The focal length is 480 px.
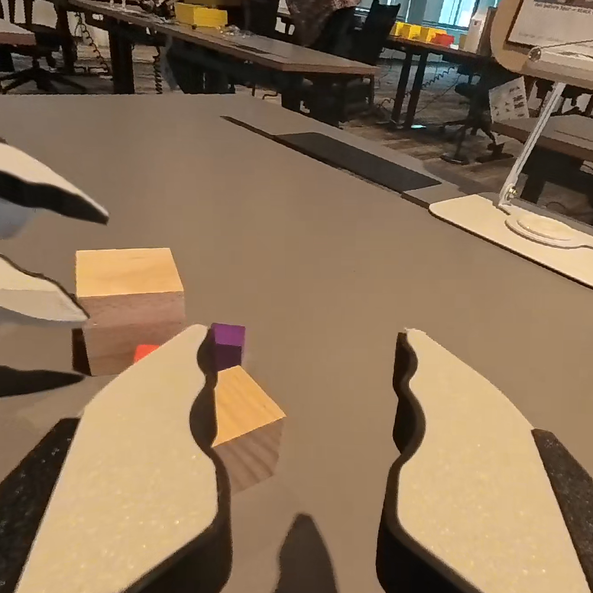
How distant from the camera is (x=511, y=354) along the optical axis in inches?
12.95

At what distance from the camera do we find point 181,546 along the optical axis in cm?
6.3

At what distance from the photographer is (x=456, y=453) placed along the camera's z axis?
0.079 meters

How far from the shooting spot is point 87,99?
2.640 ft

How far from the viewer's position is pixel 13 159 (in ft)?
0.843

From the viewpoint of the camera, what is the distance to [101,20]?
3813 mm

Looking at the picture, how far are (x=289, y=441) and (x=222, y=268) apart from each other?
0.186 m

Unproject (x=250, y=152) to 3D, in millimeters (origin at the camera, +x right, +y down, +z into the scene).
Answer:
(-60, -187, 678)

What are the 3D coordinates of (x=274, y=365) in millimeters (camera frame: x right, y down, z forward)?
(-13, 44, 286)

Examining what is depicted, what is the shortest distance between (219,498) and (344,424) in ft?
0.611

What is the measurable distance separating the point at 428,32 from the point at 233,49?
282.7 centimetres

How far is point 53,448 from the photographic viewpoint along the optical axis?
0.265ft

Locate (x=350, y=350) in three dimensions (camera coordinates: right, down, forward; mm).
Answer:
(36, 38, 309)

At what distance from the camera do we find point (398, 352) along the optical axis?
0.134m

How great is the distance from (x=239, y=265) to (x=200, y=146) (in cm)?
33.3

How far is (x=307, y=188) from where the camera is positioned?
579 mm
